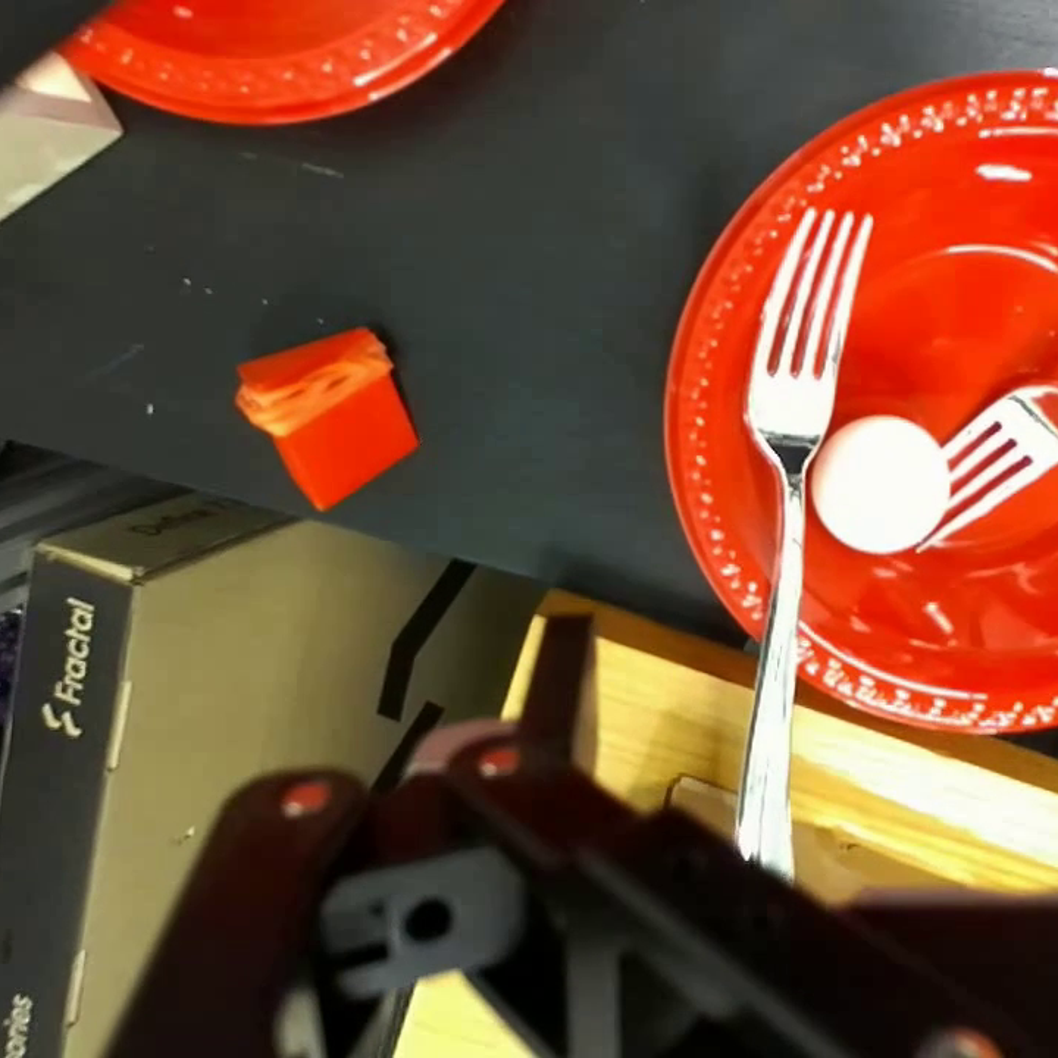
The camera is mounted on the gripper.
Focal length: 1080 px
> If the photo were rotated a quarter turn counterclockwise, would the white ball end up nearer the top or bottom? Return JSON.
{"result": "top"}
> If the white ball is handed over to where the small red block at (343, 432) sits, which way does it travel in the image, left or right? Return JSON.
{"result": "left"}
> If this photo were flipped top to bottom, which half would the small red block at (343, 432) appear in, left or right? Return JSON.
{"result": "left"}
